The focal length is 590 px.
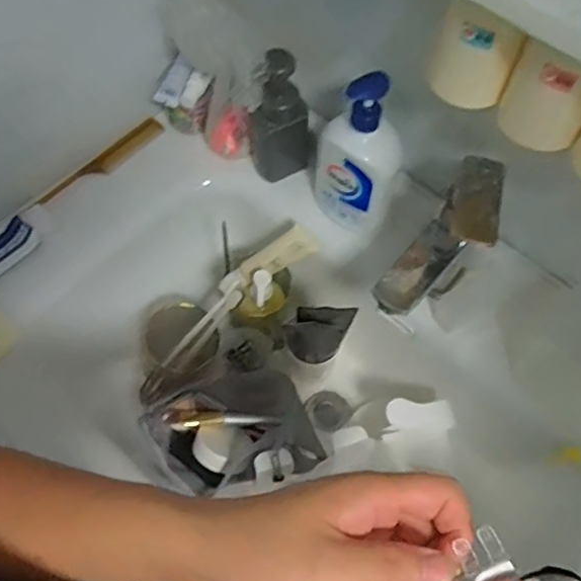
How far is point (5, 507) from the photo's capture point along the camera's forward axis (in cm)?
29.1

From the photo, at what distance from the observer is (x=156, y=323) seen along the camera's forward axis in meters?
0.65

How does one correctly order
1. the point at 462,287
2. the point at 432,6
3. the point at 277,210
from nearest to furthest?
the point at 432,6 → the point at 462,287 → the point at 277,210

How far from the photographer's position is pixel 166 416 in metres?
0.65

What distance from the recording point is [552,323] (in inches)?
22.82

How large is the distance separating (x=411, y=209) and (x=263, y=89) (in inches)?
8.31

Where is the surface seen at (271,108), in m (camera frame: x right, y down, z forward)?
(-0.020, -0.193, 0.632)

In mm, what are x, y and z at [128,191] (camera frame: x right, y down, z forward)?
(-190, -116, 700)

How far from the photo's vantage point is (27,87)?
2.046ft

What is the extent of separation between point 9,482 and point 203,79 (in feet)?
1.63

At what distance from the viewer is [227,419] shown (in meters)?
0.66

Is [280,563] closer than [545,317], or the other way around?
[280,563]

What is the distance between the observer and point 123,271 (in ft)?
2.31

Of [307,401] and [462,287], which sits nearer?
[462,287]

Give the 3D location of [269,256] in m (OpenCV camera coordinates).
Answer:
(-0.023, -0.038, 0.668)

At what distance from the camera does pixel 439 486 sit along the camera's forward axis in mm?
252

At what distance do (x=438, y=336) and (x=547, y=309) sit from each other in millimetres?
118

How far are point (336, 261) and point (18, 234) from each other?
348 millimetres

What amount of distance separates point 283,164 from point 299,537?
0.53m

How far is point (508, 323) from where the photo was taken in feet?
2.02

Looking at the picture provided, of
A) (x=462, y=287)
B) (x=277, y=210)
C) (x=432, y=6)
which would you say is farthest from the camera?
(x=277, y=210)

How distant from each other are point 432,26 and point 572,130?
0.419ft
